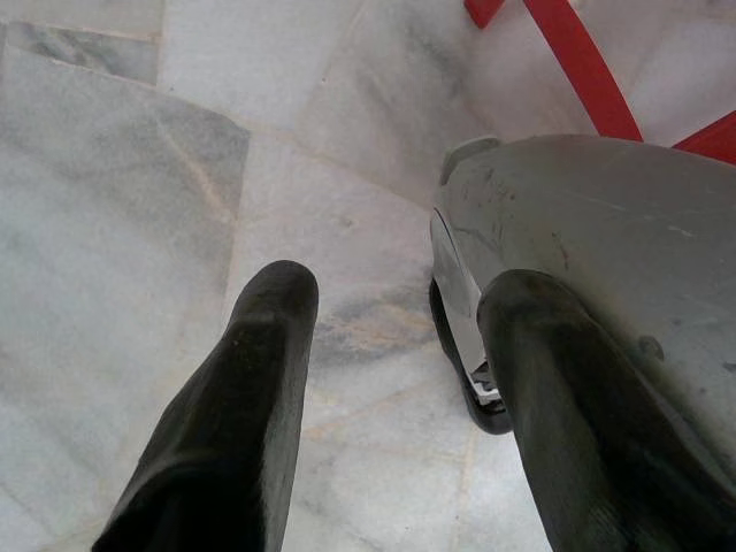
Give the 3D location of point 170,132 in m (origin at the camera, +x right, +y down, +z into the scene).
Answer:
(-0.246, -0.173, 0.562)

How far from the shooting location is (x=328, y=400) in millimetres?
568

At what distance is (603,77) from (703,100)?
0.739 feet

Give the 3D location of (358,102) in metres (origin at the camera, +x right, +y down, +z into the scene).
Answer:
(-0.019, -0.203, 0.548)

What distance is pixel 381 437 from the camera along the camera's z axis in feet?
1.860

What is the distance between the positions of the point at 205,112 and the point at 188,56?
6.9cm

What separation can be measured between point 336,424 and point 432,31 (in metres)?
0.479

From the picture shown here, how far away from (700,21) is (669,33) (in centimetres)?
3.5

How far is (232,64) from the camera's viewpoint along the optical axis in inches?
21.78

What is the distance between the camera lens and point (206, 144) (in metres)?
0.560

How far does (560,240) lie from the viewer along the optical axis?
107mm

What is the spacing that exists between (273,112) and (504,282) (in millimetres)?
518

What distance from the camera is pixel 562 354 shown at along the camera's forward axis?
7.0 cm

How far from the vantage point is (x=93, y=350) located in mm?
584

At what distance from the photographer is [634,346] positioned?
80 mm

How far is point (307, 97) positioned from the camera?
1.806 feet

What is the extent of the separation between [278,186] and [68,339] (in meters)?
0.331

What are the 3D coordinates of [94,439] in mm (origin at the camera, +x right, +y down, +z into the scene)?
(-357, 209, 592)
